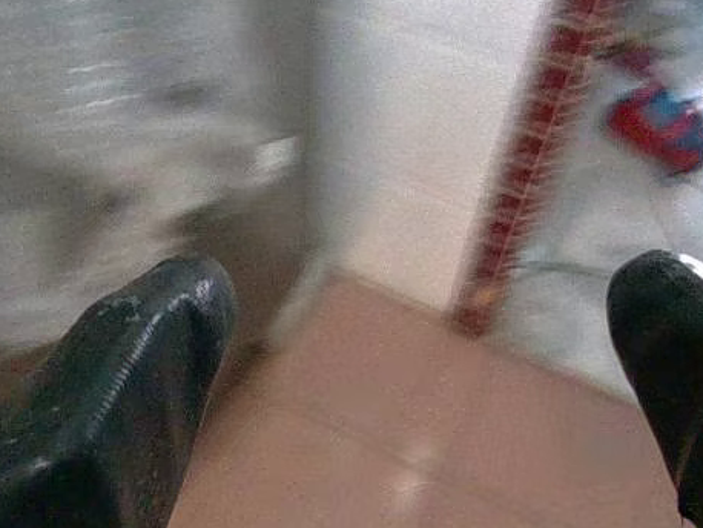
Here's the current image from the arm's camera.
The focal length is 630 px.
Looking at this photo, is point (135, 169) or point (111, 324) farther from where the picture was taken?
Point (135, 169).
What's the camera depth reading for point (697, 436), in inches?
Its depth is about 3.0 inches.
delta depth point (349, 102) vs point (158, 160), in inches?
18.5 inches.
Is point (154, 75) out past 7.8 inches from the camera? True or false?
true
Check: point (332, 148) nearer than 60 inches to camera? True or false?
true
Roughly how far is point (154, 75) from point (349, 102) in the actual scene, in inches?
I get 20.2 inches.
